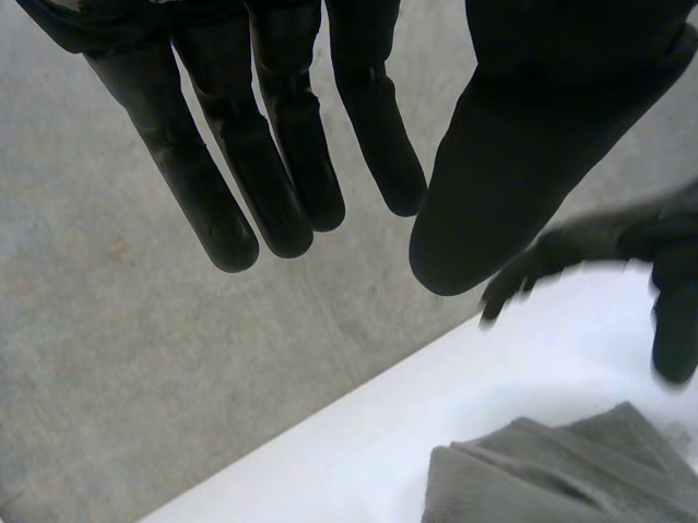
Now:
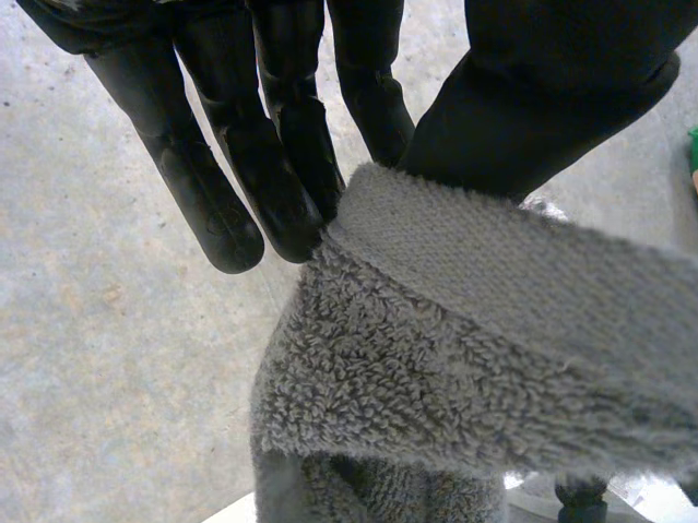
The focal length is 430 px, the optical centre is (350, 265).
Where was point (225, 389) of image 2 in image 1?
[242, 339]
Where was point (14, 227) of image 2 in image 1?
[9, 177]
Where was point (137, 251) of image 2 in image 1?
[141, 199]
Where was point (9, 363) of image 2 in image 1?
[21, 318]
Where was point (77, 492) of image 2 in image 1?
[103, 441]
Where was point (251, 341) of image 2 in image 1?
[266, 289]
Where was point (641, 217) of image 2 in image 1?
[682, 148]
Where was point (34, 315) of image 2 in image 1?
[41, 268]
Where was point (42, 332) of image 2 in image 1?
[51, 286]
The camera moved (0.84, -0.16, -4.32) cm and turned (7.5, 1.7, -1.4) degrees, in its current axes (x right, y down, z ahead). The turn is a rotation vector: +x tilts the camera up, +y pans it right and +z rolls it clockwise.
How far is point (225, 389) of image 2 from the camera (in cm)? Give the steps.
In image 1: (242, 339)
Lens distortion: small
Without the rotation = (242, 339) rotated by (-7.5, -1.7, 1.4) degrees = (222, 397)
Shift in y = 397 − 389 = 8 px, too small to triangulate
Depth by eye ≈ 74.4 cm
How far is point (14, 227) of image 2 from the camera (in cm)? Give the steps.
In image 1: (9, 177)
Lens distortion: small
Without the rotation = (9, 177) rotated by (-7.5, -1.7, 1.4) degrees = (-4, 225)
Shift in x = -4 − 14 = -18 px
Pixels from centre = -4 − 350 = -354 px
Depth = (focal length × move right − pixels from centre × move ahead) ÷ shift = (430 × 0.84 − (-354) × (-4.32)) ÷ (-18) = (361.2 − 1529.28) ÷ (-18) = -1168.08 ÷ (-18) = 64.9 cm
